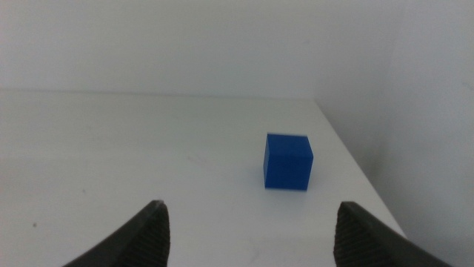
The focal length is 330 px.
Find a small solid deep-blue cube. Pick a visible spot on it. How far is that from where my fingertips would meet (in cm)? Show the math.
Where the fingertips would meet: pixel (252, 225), depth ≈ 11.9 cm
Small solid deep-blue cube: pixel (289, 153), depth ≈ 37.2 cm
Ahead = object depth - fingertip depth = 37.2 - 11.9 = 25.3 cm
Right of the fingertips ≈ 5.6 cm
Down from the fingertips ≈ -1.2 cm
Total distance = √(ahead² + right² + down²) = √(25.3² + 5.6² + (-1.2)²) = 25.9 cm
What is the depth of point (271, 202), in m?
0.373
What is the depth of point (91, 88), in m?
0.627
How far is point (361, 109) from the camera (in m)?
0.675
